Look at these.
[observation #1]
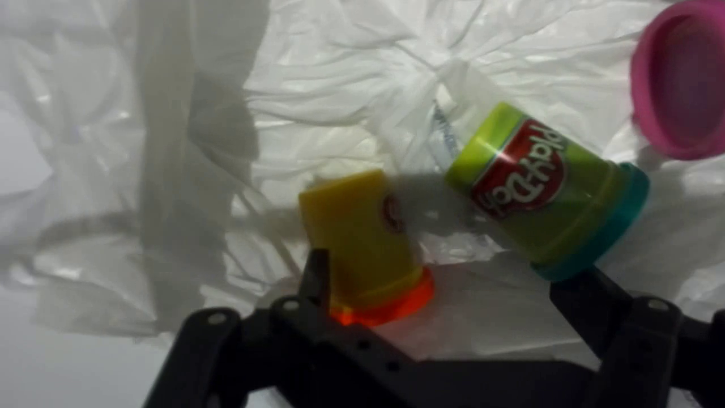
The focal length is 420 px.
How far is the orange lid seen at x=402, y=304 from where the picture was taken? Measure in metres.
Approximately 0.162 m.
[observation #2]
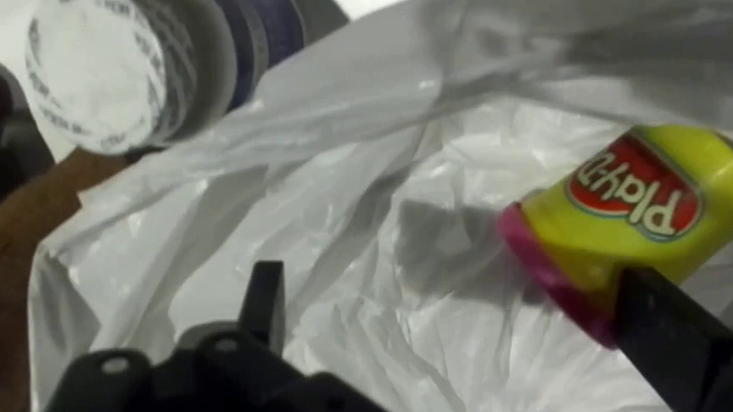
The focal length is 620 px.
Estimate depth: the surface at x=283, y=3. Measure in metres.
Approximately 0.195 m.
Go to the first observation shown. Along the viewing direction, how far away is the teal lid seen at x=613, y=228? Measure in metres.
Approximately 0.128 m.
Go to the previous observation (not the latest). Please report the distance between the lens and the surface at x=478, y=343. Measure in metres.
Approximately 0.165 m.
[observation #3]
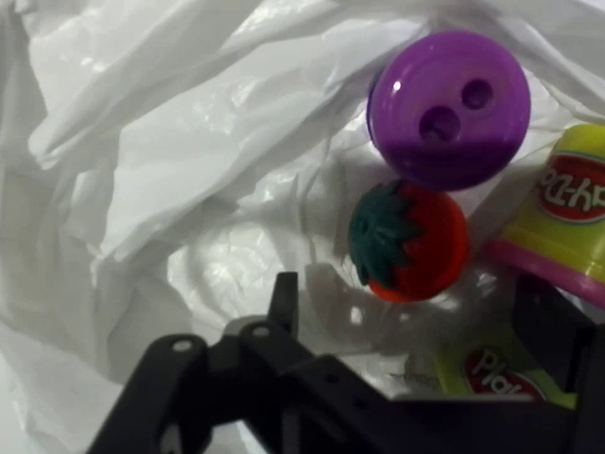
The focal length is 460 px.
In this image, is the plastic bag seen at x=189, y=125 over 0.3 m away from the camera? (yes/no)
No.
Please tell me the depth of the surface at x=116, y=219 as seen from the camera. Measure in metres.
Approximately 0.173 m.
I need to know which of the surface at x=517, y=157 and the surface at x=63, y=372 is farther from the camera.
The surface at x=517, y=157.
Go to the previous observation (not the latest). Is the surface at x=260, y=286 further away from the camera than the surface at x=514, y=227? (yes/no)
No.
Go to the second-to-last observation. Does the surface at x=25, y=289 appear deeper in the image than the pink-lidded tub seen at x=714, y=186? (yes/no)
Yes.
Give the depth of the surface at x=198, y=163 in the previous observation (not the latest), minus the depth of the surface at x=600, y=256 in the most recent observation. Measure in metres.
0.024 m.
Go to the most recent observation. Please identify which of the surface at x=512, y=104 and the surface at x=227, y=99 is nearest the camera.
The surface at x=512, y=104.
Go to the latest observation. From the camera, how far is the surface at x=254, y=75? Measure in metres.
Approximately 0.155 m.
